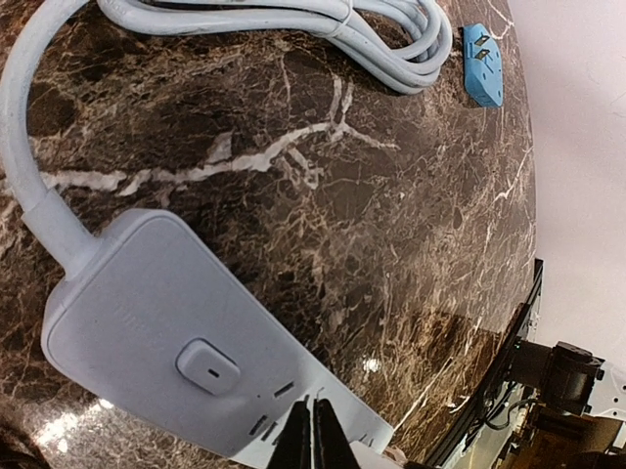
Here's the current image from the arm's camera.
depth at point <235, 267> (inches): 5
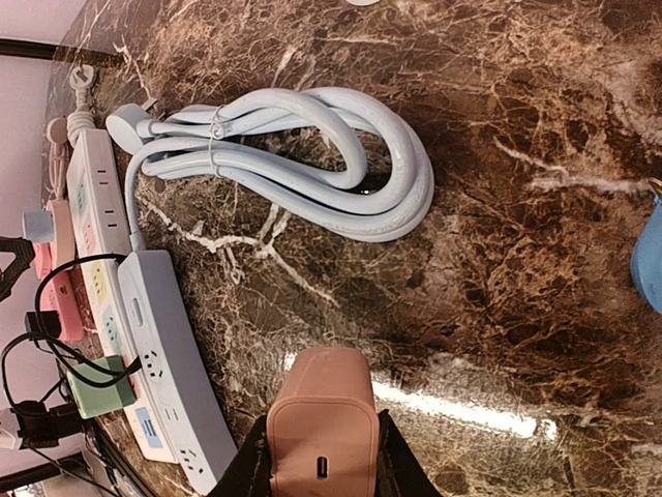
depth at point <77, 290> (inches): 16
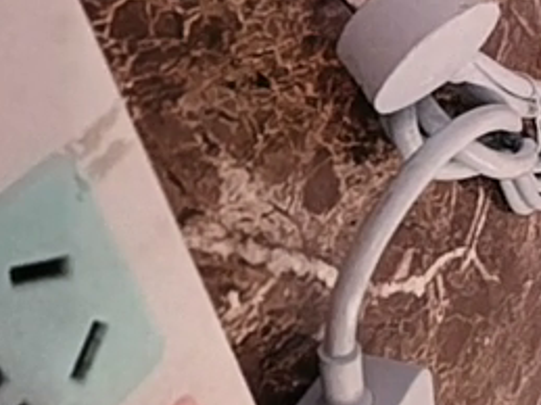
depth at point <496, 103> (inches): 8
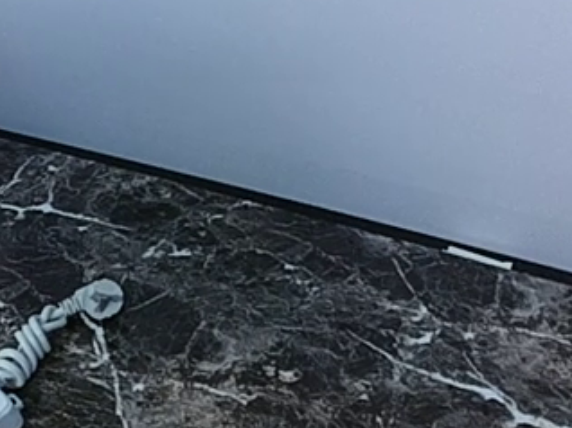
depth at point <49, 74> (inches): 25
